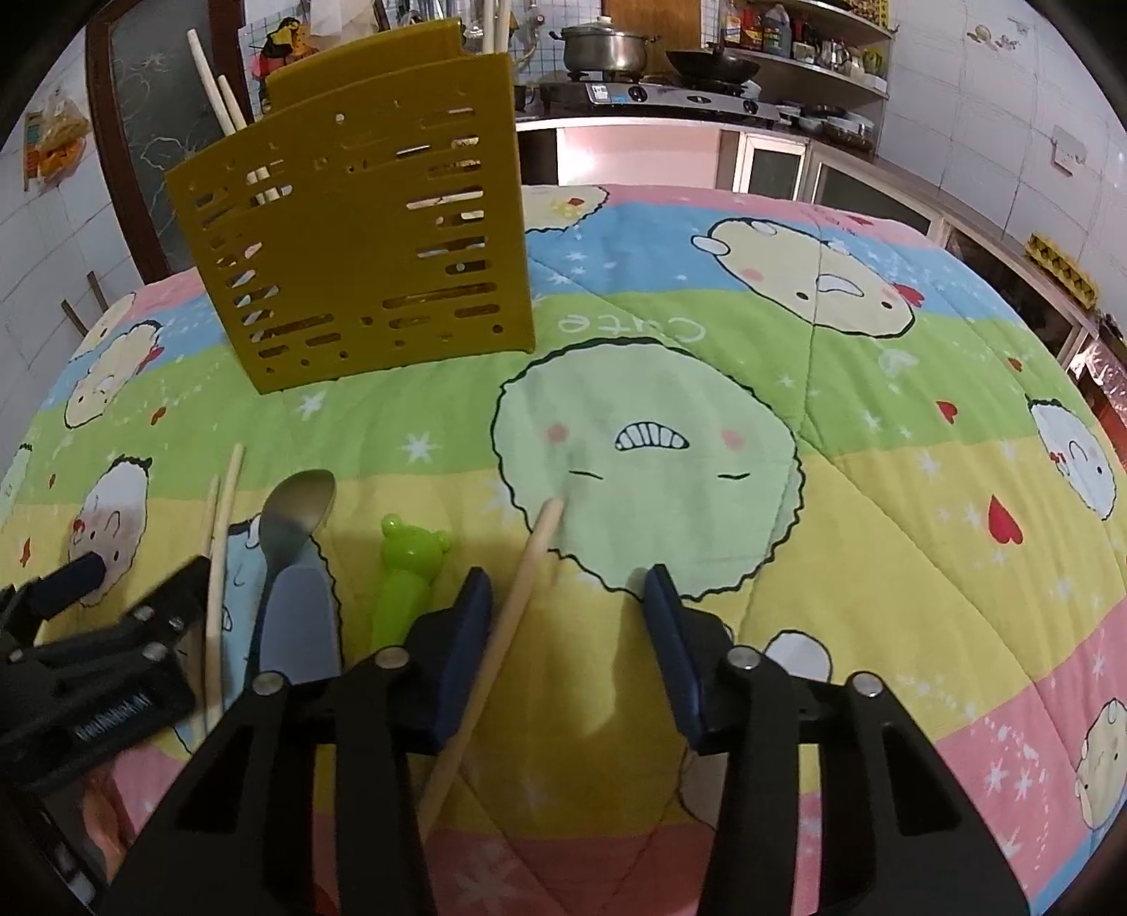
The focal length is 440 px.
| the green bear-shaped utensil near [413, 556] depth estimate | 11.9 centimeters |
